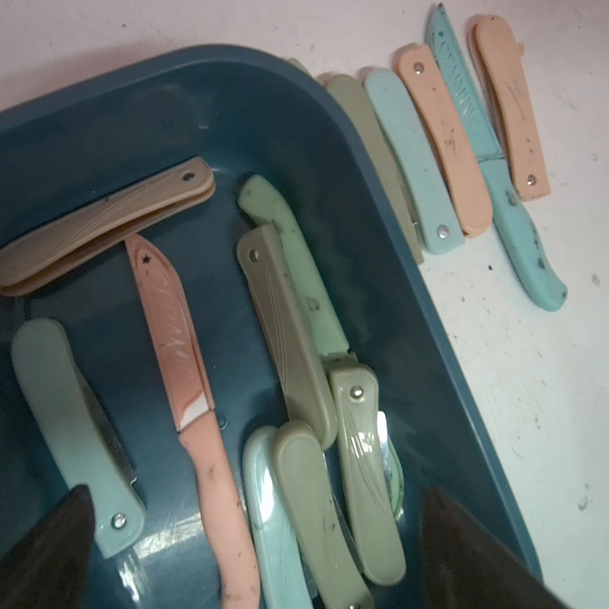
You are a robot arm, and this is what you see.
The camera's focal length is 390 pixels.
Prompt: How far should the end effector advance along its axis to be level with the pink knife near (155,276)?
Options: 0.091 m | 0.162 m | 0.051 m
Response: 0.091 m

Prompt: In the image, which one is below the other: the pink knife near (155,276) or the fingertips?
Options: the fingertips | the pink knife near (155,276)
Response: the fingertips

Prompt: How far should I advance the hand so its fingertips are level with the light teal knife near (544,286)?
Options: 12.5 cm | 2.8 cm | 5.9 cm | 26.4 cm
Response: 12.5 cm

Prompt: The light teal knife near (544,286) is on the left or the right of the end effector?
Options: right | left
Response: right

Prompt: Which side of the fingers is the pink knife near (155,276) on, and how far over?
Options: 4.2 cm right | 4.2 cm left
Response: 4.2 cm left

